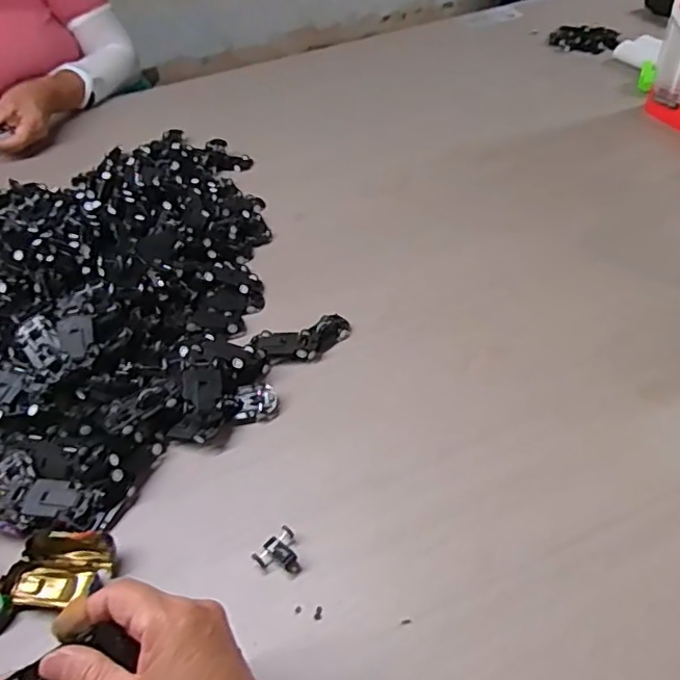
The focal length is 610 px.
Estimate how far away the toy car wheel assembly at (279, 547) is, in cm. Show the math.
Opposite edges: (251, 556), (297, 556)
Physical size: about 3.3 cm
Size in the image = 297 - 251 = 46 px
Depth = focal length * physical size / size in the image = 610 * 3.3 / 46 = 43.8 cm
